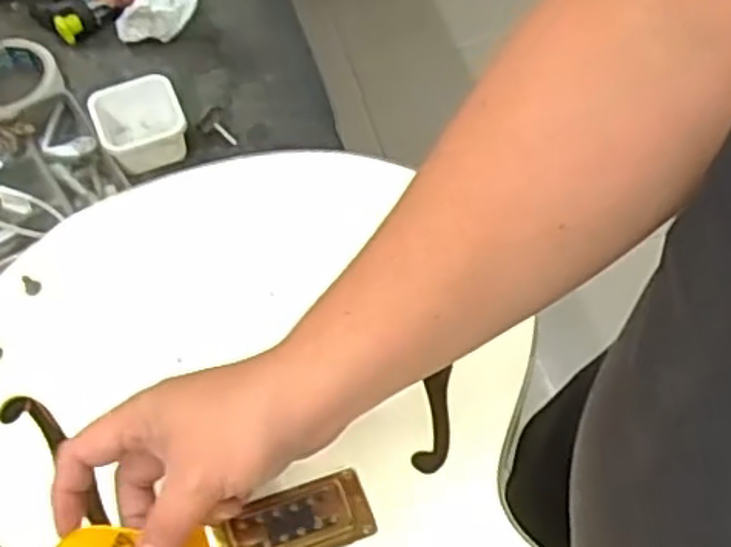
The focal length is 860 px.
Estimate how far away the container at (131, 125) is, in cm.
77.0
